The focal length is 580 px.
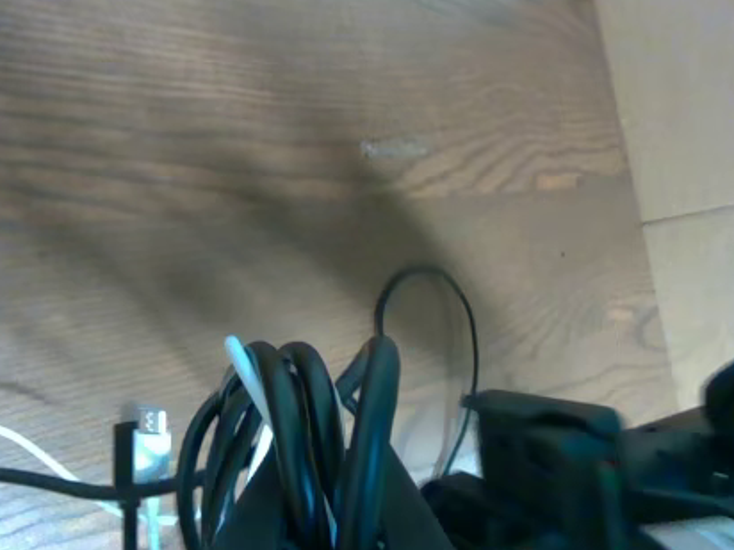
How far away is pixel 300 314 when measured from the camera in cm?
41.7

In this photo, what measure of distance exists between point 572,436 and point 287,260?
274 millimetres

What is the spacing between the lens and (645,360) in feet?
2.663

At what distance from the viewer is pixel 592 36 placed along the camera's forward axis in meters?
0.843

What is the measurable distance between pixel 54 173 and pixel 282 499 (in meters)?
0.303

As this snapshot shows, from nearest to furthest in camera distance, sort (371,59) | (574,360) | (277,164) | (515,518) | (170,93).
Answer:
(515,518) → (170,93) → (277,164) → (371,59) → (574,360)

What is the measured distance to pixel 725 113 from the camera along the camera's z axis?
2.554 ft

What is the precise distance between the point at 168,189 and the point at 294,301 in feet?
0.389

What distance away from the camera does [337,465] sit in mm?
80

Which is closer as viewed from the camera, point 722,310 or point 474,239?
point 474,239

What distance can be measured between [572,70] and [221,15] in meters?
0.540

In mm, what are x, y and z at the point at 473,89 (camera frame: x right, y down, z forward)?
(110, -194, 610)

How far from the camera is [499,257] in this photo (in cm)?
60.2

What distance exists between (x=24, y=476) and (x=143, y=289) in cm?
11.7

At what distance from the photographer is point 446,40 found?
59.0 centimetres

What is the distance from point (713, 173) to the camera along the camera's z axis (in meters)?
0.797

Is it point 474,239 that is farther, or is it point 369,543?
point 474,239

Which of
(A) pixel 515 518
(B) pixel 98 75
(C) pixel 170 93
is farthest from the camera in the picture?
(C) pixel 170 93

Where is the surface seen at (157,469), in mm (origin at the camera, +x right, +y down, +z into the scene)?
(-123, 114, 332)

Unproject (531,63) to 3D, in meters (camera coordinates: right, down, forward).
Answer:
(0.198, -0.256, 0.707)

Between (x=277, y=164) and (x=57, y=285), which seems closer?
(x=57, y=285)

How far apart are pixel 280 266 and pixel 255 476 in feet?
1.107

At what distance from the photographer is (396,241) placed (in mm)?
498
